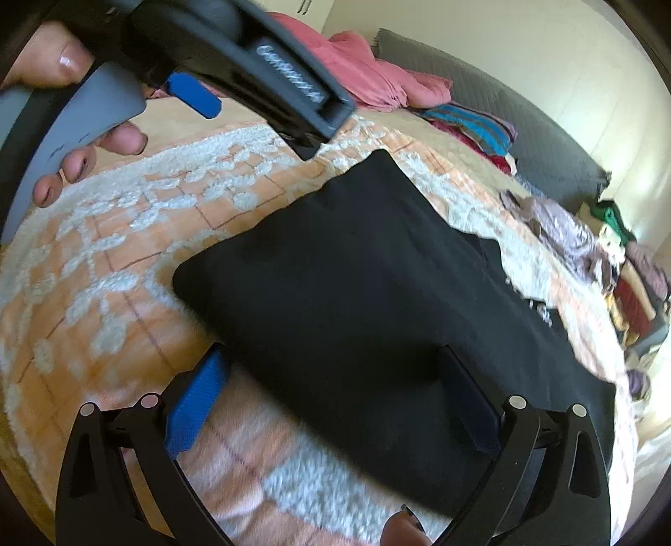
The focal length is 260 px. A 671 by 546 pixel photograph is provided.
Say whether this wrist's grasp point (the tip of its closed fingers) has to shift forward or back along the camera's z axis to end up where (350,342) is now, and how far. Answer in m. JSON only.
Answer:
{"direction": "back", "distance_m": 0.024}

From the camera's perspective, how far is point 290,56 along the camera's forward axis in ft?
0.186

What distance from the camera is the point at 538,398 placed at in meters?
0.120

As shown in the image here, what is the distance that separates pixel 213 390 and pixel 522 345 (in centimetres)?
19.4

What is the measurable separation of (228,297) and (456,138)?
1.569m

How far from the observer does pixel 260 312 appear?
10.3 cm

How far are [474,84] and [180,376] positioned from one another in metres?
2.174

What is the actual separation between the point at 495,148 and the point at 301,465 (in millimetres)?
1696

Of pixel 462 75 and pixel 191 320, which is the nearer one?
pixel 191 320

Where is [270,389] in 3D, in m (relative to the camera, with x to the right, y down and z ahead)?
(-0.027, 0.048, 0.099)

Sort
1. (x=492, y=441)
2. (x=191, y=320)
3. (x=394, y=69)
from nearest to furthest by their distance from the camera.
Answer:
(x=492, y=441), (x=191, y=320), (x=394, y=69)

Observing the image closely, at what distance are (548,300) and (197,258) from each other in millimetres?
424

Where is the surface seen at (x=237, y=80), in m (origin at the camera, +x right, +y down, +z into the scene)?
(-0.031, -0.063, 0.061)

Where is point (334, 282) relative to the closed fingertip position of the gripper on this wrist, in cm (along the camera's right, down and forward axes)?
(-0.1, -3.3, -0.8)

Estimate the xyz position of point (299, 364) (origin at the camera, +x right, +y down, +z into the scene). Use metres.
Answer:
(-0.014, 0.035, 0.097)

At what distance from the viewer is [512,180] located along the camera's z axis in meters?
1.126

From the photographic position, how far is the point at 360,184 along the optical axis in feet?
0.637

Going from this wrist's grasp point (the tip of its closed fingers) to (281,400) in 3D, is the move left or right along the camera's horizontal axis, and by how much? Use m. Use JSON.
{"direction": "left", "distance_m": 0.023}

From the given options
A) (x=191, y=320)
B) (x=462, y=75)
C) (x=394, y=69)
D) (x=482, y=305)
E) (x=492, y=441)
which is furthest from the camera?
(x=462, y=75)

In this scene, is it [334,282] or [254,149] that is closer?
[334,282]

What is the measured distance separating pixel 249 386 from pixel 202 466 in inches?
1.69

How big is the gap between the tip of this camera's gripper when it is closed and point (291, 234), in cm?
6.4

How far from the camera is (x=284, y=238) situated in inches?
5.32

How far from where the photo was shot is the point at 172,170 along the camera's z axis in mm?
184

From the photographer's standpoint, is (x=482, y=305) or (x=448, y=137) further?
(x=448, y=137)

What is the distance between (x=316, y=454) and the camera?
0.089m

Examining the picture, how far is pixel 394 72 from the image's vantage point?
102.0cm
